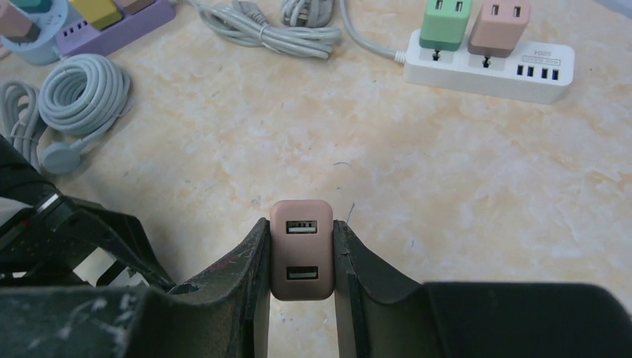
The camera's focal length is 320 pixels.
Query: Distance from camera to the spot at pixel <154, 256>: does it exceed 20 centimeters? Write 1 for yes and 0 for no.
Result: 1
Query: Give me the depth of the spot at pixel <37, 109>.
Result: Around 40.0 centimeters.
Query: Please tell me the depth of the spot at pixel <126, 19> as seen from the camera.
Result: Around 42.8 centimeters.
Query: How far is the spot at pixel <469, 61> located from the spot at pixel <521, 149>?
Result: Around 10.3 centimeters.
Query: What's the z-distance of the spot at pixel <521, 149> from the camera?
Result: Around 32.1 centimeters.
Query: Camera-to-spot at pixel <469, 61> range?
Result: Around 32.8 centimeters.
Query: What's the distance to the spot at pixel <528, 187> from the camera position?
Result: Around 30.9 centimeters.
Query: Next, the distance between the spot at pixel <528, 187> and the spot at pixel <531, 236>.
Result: Around 4.8 centimeters.
